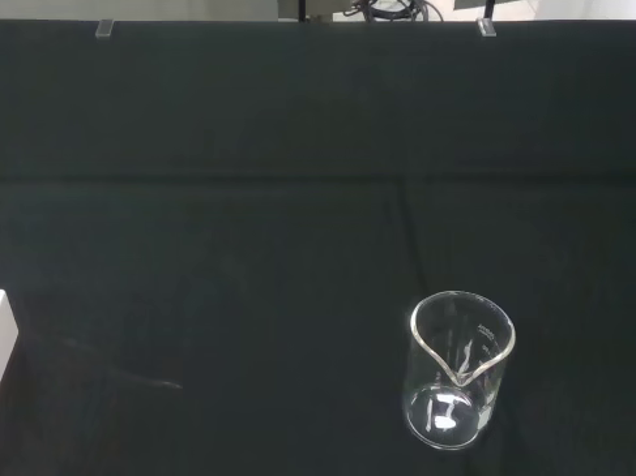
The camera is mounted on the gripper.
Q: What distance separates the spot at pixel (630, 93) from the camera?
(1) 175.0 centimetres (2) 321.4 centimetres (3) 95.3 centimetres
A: 3
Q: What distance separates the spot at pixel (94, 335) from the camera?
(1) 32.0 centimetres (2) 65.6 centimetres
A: 2
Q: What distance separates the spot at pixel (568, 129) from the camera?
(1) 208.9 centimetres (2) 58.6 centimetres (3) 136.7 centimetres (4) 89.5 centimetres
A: 4
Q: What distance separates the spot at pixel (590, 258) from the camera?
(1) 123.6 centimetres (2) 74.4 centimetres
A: 2
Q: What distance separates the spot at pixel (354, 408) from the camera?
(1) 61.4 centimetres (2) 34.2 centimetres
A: 1
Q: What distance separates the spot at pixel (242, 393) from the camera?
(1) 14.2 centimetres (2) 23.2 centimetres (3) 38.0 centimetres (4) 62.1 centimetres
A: 4
